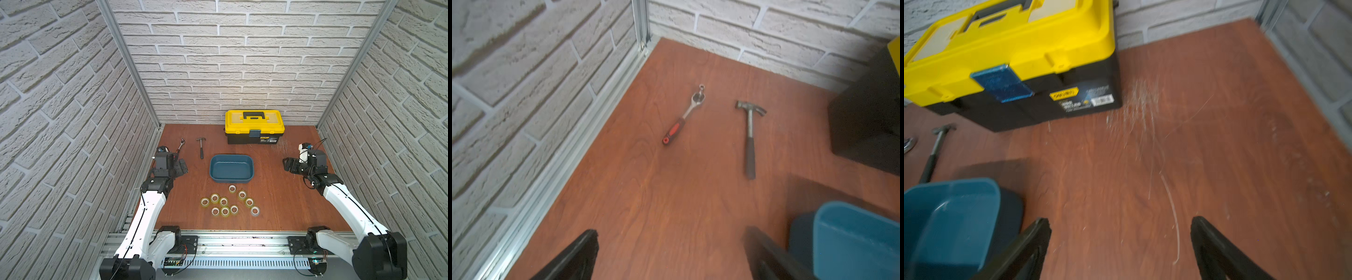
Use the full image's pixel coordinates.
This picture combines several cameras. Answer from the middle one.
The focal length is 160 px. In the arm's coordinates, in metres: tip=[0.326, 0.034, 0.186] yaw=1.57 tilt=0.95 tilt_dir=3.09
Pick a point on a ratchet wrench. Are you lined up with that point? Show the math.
Ratchet wrench: pixel (684, 116)
Going straight down, the gripper lands at: (665, 231)
Error right in the picture ≈ 0.039 m
Error up in the picture ≈ 0.208 m
Picture right, in the arm's axes = (cos(yaw), sin(yaw)) = (cos(1.57), sin(1.57)) = (0.001, 1.000)
Picture up, in the arm's axes = (-sin(yaw), cos(yaw)) = (-1.000, 0.001)
Move = error right · picture right + error up · picture up = 0.039 · (0.001, 1.000) + 0.208 · (-1.000, 0.001) = (-0.208, 0.039) m
Target = tip + move = (0.326, 0.034) + (-0.208, 0.039) = (0.118, 0.073) m
Distance to move = √((-0.208)² + 0.039²) = 0.212 m
Lined up (within 0.02 m)? 0.212 ≥ 0.02, so no
